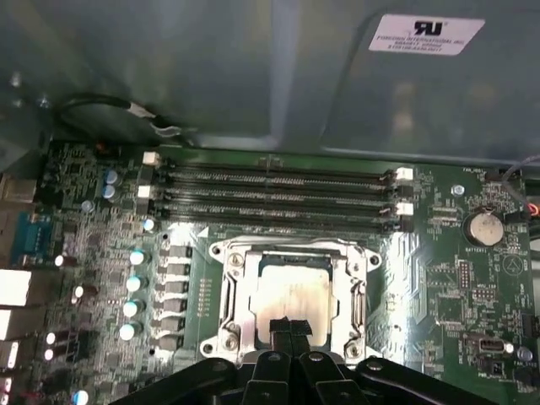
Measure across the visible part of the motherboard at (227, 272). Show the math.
True span: about 28.5 cm
Edges: (61, 272), (531, 272)
Apparent span = 531 - 61 = 470 px
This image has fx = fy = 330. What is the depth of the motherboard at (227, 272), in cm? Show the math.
Depth = focal length * true span / apparent span = 330 * 28.5 / 470 = 20.0 cm
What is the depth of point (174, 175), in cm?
20.8
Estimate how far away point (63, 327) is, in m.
0.194
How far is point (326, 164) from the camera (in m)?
0.212
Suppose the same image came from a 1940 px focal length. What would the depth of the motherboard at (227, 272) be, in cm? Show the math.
Depth = focal length * true span / apparent span = 1940 * 28.5 / 470 = 117.6 cm
